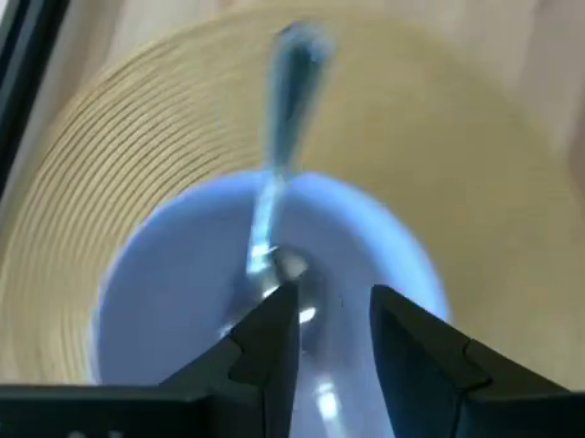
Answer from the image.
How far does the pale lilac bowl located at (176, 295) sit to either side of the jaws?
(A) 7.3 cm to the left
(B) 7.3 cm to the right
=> A
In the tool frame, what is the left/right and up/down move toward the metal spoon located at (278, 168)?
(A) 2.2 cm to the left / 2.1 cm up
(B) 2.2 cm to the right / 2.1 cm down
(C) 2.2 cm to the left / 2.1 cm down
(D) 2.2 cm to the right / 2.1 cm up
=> A
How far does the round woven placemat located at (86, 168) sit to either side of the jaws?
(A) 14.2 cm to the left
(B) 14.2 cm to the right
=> A
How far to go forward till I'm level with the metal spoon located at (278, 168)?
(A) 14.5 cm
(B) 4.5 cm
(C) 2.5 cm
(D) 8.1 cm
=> D
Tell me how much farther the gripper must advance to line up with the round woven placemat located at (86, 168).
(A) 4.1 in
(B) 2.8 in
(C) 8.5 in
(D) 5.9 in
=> D
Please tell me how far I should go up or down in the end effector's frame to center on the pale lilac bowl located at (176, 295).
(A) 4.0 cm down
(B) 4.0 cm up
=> A
